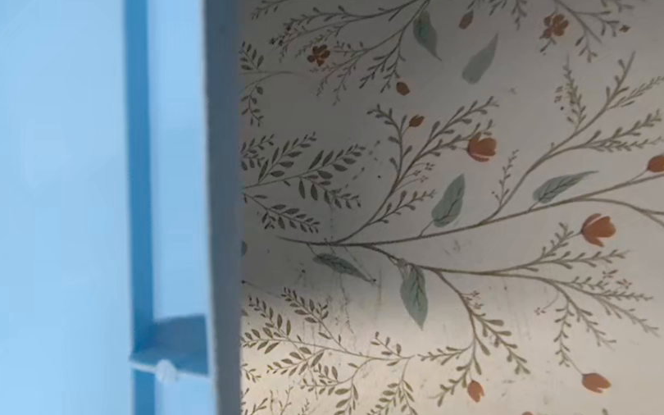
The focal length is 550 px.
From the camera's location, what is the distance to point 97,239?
0.099 m

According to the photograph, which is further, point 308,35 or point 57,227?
point 308,35

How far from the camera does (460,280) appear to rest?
1.081 ft

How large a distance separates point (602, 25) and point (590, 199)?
0.305ft

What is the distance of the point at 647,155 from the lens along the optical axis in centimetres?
32.0

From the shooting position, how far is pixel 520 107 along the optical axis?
345 millimetres

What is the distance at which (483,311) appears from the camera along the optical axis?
12.68 inches

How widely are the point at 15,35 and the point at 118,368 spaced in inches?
2.66

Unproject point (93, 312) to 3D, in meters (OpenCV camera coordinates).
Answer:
(-0.046, 0.019, 0.099)

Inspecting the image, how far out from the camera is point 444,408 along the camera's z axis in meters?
0.315

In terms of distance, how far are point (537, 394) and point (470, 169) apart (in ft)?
0.401

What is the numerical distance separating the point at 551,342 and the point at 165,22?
0.278 m

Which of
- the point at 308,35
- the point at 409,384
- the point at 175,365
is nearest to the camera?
the point at 175,365

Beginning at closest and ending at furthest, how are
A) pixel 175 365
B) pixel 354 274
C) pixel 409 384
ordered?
pixel 175 365 → pixel 409 384 → pixel 354 274

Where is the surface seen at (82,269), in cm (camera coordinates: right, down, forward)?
(-4.9, 1.1, 10.0)

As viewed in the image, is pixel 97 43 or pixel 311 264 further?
pixel 311 264

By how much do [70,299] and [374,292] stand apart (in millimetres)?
253

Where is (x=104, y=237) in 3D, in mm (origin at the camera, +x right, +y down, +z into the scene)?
(-43, 5, 98)

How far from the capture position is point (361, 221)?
13.97 inches

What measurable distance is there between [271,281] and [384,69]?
14.8 centimetres

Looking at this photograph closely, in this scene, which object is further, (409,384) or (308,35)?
(308,35)

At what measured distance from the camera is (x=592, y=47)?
34.3 cm

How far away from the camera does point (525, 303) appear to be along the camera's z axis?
1.039 feet
